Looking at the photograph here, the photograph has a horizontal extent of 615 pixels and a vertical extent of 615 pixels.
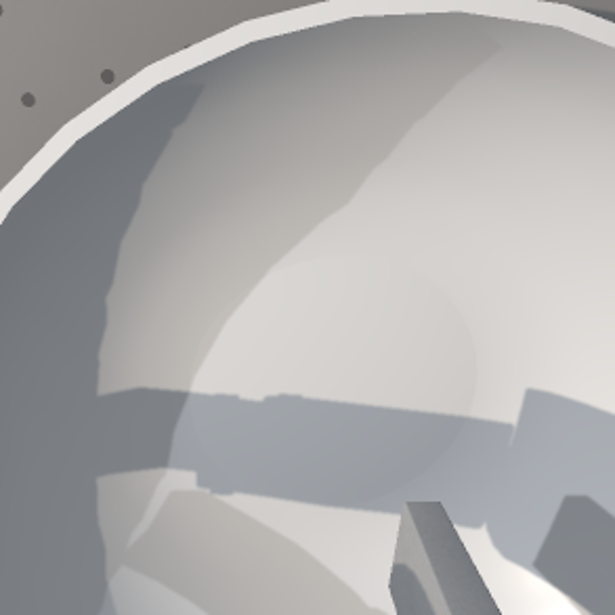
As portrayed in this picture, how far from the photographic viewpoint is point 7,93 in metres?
0.14

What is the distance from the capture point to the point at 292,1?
146mm

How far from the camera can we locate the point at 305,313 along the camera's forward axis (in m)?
0.17

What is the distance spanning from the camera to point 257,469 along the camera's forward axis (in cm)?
18.6

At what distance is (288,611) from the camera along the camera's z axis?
7.61 inches

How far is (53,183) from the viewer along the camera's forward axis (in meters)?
0.11

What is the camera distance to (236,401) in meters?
0.18
